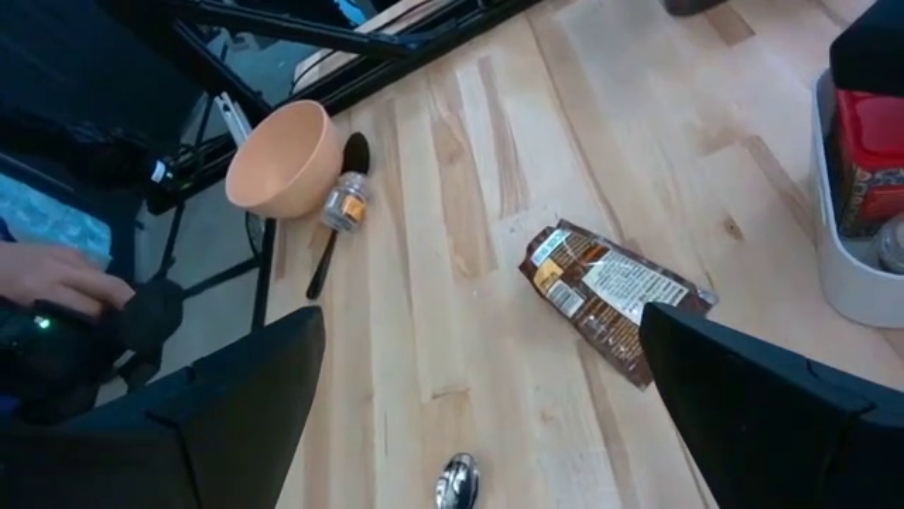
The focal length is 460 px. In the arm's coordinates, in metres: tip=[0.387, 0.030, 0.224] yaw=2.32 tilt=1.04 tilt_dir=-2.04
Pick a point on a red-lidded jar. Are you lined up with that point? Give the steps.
Red-lidded jar: at (870, 113)
Where the gripper would land if lowered straight down: (662, 466)
Gap right in the picture ≈ 0.146 m
Gap up in the picture ≈ 0.139 m
Picture right, in the arm's axes = (cos(yaw), sin(yaw)) = (cos(2.32), sin(2.32)) = (-0.681, 0.732)
Picture up, in the arm's axes = (-sin(yaw), cos(yaw)) = (-0.732, -0.681)
Move = gap right * picture right + gap up * picture up = 0.146 * (-0.681, 0.732) + 0.139 * (-0.732, -0.681) = (-0.201, 0.012) m
Target = tip + move = (0.387, 0.030) + (-0.201, 0.012) = (0.186, 0.042) m
Length of the move = sqrt((-0.201)^2 + 0.012^2) = 0.201 m
Lined up (within 0.02 m)? 0.201 >= 0.02, so no
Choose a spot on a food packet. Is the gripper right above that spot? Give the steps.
Food packet: at (591, 276)
Where the gripper would land if lowered straight down: (662, 466)
Gap right in the picture ≈ -0.016 m
Gap up in the picture ≈ 0.123 m
Picture right, in the arm's axes = (cos(yaw), sin(yaw)) = (cos(2.32), sin(2.32)) = (-0.681, 0.732)
Picture up, in the arm's axes = (-sin(yaw), cos(yaw)) = (-0.732, -0.681)
Move = gap right * picture right + gap up * picture up = -0.016 * (-0.681, 0.732) + 0.123 * (-0.732, -0.681) = (-0.079, -0.095) m
Target = tip + move = (0.387, 0.030) + (-0.079, -0.095) = (0.308, -0.065) m
Length of the move = sqrt((-0.079)^2 + (-0.095)^2) = 0.124 m
Lined up (within 0.02 m)? 0.124 >= 0.02, so no
